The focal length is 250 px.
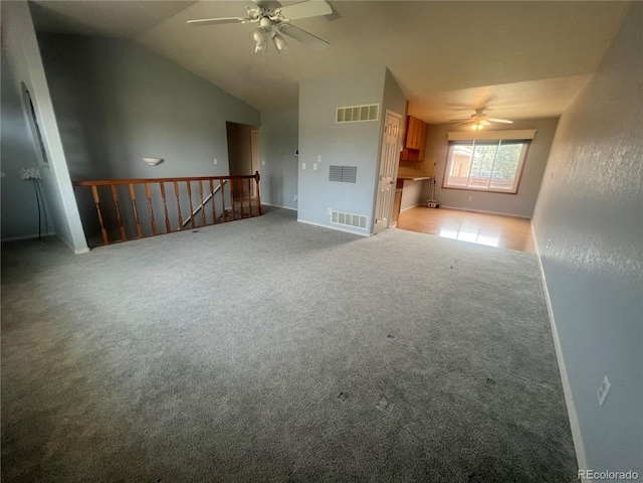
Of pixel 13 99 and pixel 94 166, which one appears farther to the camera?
pixel 94 166

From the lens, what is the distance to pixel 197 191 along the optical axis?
5996mm

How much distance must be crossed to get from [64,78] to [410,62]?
538cm

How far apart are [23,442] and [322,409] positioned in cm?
135

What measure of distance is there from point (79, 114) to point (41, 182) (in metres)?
1.27

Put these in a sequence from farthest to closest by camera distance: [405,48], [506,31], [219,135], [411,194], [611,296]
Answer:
1. [411,194]
2. [219,135]
3. [405,48]
4. [506,31]
5. [611,296]

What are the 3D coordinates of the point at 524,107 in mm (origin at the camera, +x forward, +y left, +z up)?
(4965, -4082, 2691)

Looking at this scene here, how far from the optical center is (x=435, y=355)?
171cm

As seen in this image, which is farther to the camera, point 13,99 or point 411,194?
point 411,194

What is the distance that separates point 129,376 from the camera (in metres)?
1.47

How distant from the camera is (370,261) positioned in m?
3.34

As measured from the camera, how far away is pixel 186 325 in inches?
76.5

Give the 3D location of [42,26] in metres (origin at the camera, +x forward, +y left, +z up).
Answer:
(3.50, 3.95, 3.04)

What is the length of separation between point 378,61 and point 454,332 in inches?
149

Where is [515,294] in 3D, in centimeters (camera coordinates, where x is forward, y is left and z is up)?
(260, -204, -55)

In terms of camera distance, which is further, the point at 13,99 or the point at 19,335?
the point at 13,99

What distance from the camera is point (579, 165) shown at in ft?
8.64

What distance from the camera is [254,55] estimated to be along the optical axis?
13.7ft

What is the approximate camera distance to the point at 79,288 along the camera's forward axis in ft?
7.93

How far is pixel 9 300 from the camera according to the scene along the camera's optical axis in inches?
85.4

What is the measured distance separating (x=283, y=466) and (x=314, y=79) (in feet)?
17.0

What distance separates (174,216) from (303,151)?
338 cm

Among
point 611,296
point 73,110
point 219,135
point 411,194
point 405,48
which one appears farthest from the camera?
point 411,194
